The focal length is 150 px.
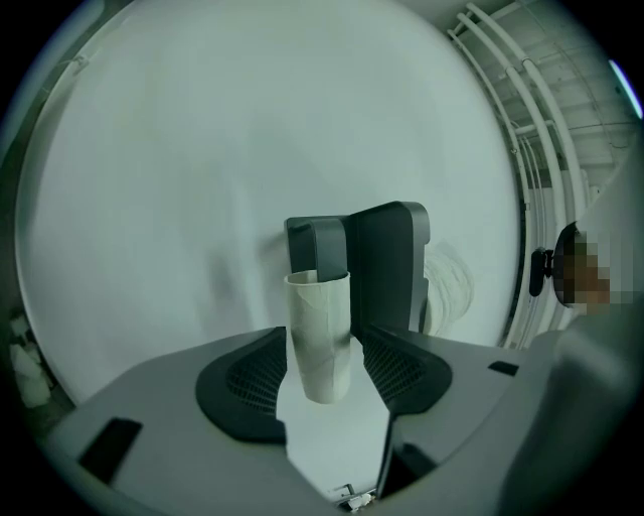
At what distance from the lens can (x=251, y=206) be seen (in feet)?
0.472

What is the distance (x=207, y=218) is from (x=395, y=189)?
24.9 cm

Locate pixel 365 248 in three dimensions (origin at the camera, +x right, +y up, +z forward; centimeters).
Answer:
(4.0, 0.8, 14.0)

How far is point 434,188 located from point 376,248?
245 millimetres

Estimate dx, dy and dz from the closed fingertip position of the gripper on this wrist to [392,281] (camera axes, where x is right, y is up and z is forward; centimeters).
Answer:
(4.8, 3.4, 0.5)

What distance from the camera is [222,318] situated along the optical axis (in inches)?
5.72

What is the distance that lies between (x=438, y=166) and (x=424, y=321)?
324 millimetres

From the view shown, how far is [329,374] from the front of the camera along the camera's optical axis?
76 millimetres

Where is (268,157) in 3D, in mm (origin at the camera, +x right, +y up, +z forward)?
(-59, 108, 142)

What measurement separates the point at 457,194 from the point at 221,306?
20.01 inches

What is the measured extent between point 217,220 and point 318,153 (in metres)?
0.136

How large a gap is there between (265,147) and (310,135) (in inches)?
2.25

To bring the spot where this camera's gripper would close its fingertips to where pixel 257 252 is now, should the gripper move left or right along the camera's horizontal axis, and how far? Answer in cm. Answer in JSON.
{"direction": "left", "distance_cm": 7.7}

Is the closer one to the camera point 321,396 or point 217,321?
point 321,396

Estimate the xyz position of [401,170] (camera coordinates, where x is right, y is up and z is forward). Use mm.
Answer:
(128, 140, 210)

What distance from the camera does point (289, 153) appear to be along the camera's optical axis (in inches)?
5.90

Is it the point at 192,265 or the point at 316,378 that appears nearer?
the point at 316,378

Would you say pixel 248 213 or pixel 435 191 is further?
pixel 435 191

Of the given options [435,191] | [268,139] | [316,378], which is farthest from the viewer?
[435,191]

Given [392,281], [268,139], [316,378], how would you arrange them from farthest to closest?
[268,139]
[392,281]
[316,378]

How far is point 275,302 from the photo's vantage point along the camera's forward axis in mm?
164

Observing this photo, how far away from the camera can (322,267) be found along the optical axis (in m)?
0.093

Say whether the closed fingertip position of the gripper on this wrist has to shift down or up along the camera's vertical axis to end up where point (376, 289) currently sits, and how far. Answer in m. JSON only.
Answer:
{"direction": "up", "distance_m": 0.024}

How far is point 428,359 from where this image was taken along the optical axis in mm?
41

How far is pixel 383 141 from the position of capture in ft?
0.631

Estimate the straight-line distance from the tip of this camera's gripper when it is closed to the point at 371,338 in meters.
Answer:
0.039

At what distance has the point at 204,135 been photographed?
0.371ft
